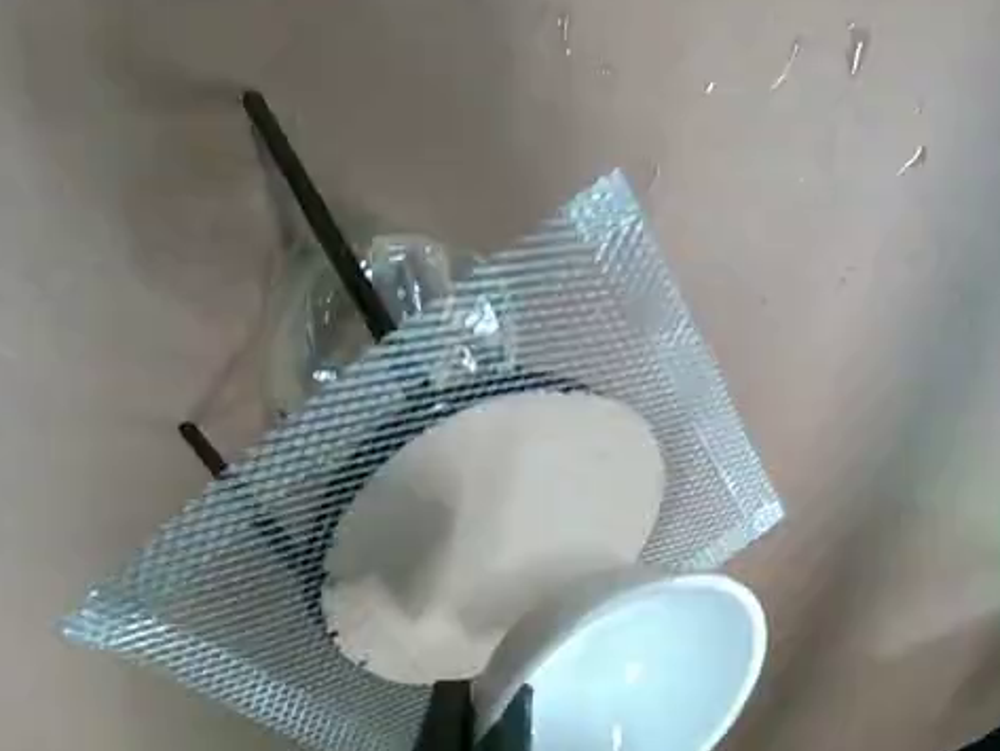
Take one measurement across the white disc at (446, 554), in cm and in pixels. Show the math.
True size ~ 8.2 cm
Endpoints: (332, 635), (642, 417)
Size in pixels = sqrt((642 - 332)**2 + (635 - 417)**2) = 379 px
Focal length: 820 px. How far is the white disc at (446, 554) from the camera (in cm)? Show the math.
Depth = focal length * true size / size in pixels = 820 * 8.2 / 379 = 17.7 cm
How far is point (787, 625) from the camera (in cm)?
57.5
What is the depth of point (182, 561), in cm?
14.6
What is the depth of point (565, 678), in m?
0.163
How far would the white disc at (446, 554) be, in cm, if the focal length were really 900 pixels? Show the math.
Depth = focal length * true size / size in pixels = 900 * 8.2 / 379 = 19.5 cm
